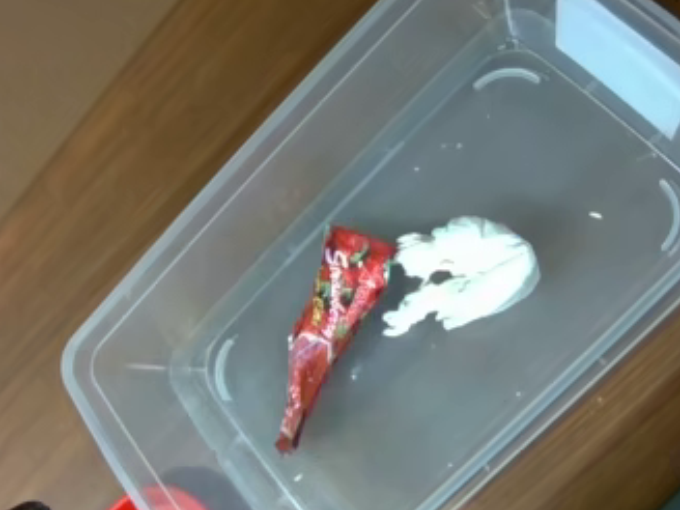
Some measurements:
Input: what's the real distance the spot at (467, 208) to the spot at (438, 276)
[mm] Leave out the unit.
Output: 46
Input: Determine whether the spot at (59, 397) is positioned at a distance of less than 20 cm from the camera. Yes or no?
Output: No.
